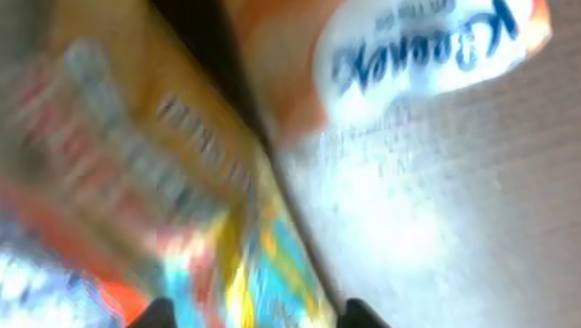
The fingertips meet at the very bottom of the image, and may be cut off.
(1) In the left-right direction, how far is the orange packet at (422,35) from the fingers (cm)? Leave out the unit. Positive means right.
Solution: 2.7
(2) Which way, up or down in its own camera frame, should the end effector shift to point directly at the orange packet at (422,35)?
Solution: up
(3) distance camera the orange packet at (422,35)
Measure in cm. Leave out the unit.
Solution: 7.2
